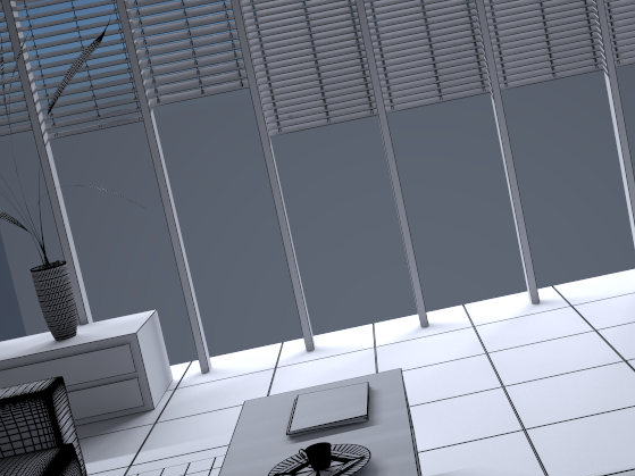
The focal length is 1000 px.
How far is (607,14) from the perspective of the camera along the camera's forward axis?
600 centimetres

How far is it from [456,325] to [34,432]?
2646 mm

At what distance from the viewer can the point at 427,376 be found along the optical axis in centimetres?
521

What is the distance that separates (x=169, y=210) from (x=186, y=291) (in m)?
0.50

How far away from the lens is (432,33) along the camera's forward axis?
6.07 meters

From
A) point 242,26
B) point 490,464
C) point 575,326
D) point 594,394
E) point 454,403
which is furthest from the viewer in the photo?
point 242,26

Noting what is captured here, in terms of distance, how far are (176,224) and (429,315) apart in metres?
1.71

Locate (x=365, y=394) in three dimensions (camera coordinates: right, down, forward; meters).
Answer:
(0.18, 0.59, 3.77)

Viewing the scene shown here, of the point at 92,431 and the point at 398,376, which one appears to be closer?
the point at 398,376

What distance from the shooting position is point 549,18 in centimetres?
602

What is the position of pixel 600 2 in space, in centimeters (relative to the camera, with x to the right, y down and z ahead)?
(171, -142, 588)

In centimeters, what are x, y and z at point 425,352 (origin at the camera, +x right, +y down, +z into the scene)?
(61, 65, 565)

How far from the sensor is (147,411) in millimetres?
5747

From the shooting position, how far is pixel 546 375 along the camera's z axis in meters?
4.79

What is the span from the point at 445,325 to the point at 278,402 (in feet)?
7.64

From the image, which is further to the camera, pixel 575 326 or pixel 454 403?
pixel 575 326

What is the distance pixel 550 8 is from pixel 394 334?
2.23 meters

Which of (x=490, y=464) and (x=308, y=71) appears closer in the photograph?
(x=490, y=464)

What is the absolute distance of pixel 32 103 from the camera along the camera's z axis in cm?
610

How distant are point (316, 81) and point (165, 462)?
251 centimetres

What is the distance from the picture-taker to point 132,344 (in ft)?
18.7

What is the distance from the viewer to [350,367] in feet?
18.7

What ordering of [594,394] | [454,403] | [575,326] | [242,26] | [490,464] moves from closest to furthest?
[490,464], [594,394], [454,403], [575,326], [242,26]
